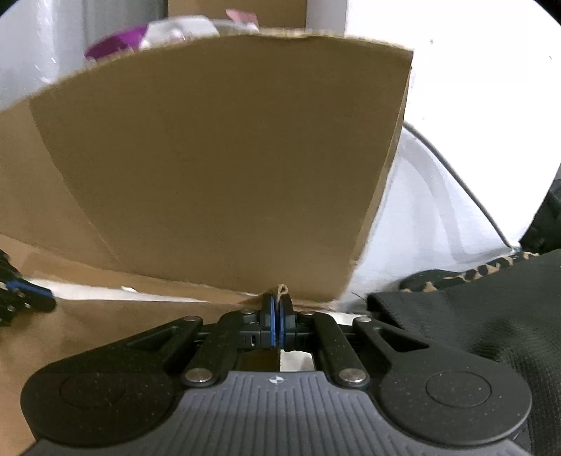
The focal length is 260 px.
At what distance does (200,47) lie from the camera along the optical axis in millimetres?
70

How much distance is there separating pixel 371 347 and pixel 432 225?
0.184 metres

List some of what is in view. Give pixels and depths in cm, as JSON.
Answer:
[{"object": "cardboard box", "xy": [228, 158], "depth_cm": 10.9}]

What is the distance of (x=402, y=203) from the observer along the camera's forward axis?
21.1 centimetres

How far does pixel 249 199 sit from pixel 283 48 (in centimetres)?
7.3

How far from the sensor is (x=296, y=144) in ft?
0.325

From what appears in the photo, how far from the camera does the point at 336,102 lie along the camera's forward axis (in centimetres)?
8.3

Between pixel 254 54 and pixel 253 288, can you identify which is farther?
pixel 253 288

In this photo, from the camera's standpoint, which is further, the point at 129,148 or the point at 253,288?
the point at 253,288

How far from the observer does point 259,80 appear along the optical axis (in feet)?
0.260

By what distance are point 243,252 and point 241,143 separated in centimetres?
7.7

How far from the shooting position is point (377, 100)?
7.9cm

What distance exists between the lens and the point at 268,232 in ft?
0.471

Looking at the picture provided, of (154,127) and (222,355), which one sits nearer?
(222,355)

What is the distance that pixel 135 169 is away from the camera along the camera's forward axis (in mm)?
118

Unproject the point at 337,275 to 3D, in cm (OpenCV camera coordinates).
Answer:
(3.9, 2.2, 16.9)

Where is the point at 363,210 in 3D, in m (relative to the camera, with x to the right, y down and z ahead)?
(0.041, -0.015, 0.123)

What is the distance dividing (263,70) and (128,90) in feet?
0.193
